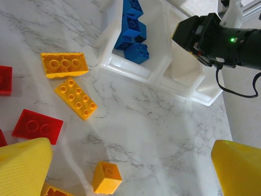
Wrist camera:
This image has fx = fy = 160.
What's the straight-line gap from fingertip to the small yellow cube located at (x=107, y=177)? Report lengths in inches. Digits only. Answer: 6.0
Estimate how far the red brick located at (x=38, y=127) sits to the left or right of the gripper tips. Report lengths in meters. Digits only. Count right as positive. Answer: -0.114
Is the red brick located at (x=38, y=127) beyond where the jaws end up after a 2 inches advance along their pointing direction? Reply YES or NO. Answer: YES
